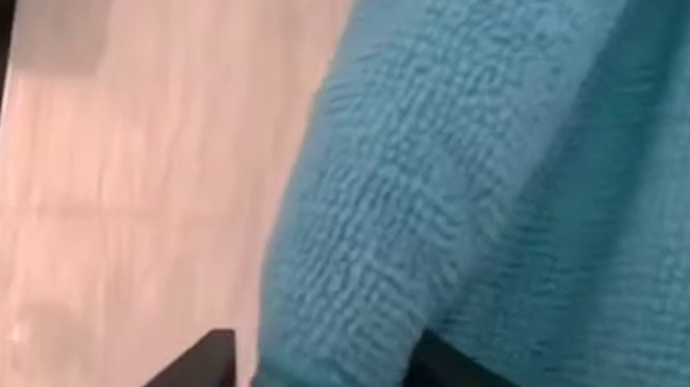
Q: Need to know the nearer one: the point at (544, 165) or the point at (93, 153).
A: The nearer one is the point at (544, 165).
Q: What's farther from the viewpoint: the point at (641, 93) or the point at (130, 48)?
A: The point at (130, 48), I'd say.
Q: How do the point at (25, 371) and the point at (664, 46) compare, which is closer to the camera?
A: The point at (664, 46) is closest.
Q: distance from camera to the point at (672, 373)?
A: Somewhere near 98 mm.
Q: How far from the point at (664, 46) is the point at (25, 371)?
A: Around 147 mm.
